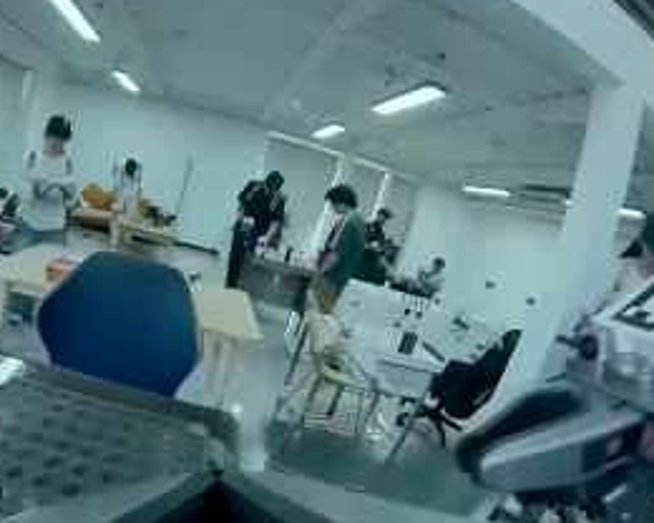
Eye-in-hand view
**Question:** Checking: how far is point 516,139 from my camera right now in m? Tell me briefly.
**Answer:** It's about 4.57 m away.

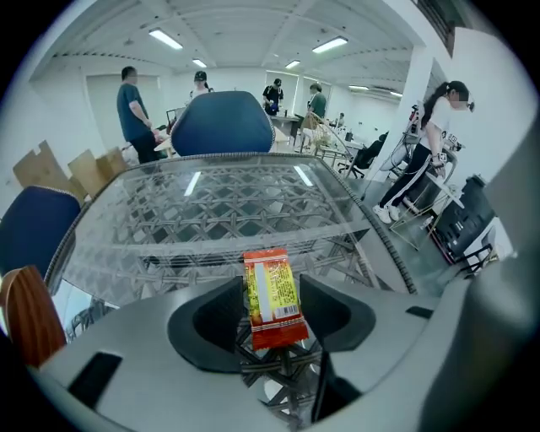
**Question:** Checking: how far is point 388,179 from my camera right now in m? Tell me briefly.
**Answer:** It's about 1.93 m away.

